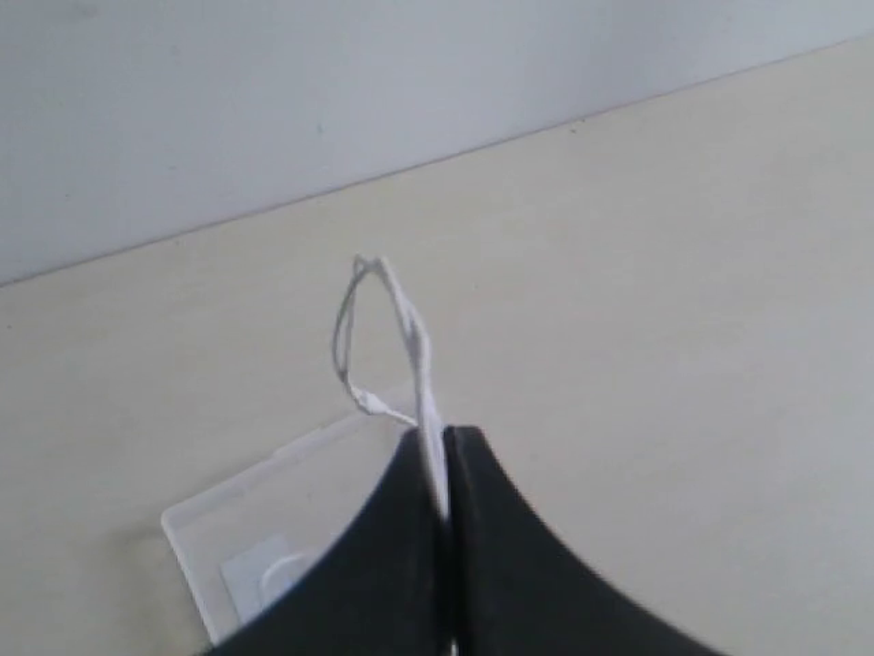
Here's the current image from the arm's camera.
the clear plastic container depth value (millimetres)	253
